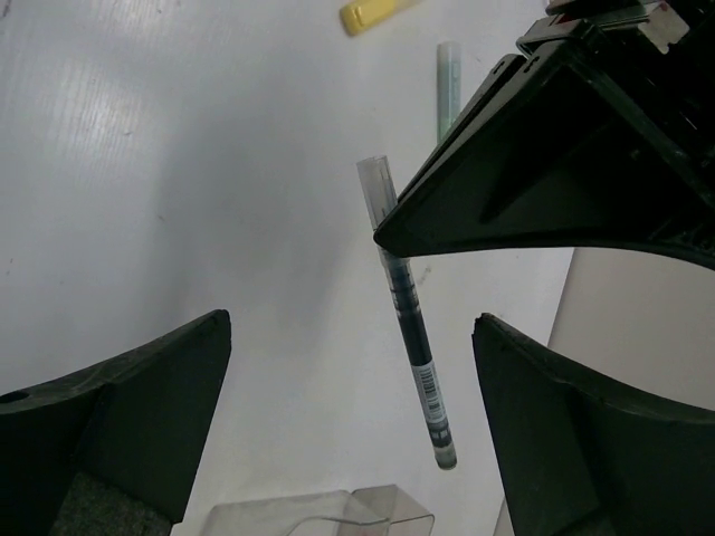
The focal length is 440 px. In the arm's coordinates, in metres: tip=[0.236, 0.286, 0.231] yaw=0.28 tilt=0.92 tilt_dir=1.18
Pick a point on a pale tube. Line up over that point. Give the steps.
Pale tube: pixel (447, 78)
Going straight down, the gripper lands at: (170, 245)
Gap right in the picture ≈ 0.273 m
Gap up in the picture ≈ 0.146 m
Picture right, in the arm's axes = (cos(yaw), sin(yaw)) = (cos(0.28), sin(0.28)) = (0.961, 0.276)
Picture up, in the arm's axes = (-sin(yaw), cos(yaw)) = (-0.276, 0.961)
Move = gap right × picture right + gap up × picture up = 0.273 × (0.961, 0.276) + 0.146 × (-0.276, 0.961) = (0.222, 0.216) m
Goal = tip + move = (0.236, 0.286) + (0.222, 0.216) = (0.458, 0.502) m
Distance to move = √(0.222² + 0.216²) = 0.310 m
Lined up before moving (within 0.02 m)? 0.310 ≥ 0.02, so no
